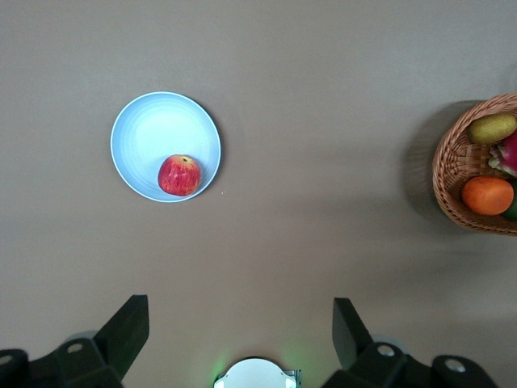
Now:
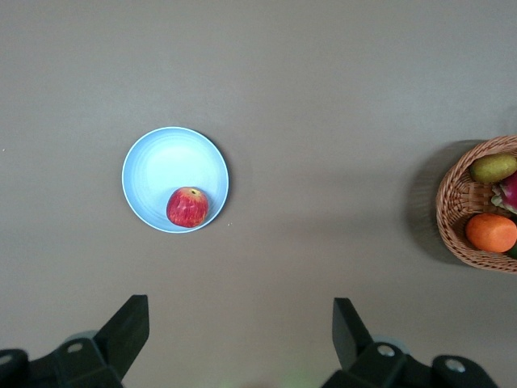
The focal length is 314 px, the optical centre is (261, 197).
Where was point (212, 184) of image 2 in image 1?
[203, 151]
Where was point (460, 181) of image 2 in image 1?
[458, 143]
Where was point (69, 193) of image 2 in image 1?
[57, 164]
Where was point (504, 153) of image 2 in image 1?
[503, 113]
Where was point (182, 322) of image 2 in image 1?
[179, 290]
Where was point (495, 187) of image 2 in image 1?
[493, 148]
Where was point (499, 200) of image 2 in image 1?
[496, 161]
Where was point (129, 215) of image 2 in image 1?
[121, 185]
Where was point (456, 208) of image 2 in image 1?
[453, 172]
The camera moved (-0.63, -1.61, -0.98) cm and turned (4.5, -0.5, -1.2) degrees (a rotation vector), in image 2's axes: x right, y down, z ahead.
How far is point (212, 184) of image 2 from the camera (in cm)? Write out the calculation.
In image 1: (203, 151)
Lens distortion: small
Without the rotation = (203, 151) rotated by (-4.5, 0.5, 1.2) degrees = (207, 175)
Disparity in y = 175 - 184 = -9 px, too small to triangulate
Estimated depth ≈ 59.7 cm
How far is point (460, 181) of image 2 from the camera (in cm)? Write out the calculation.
In image 1: (458, 143)
Lens distortion: small
Without the rotation = (458, 143) rotated by (-4.5, 0.5, 1.2) degrees = (461, 172)
Disparity in y = 172 - 181 = -9 px, too small to triangulate
Estimated depth ≈ 58.7 cm
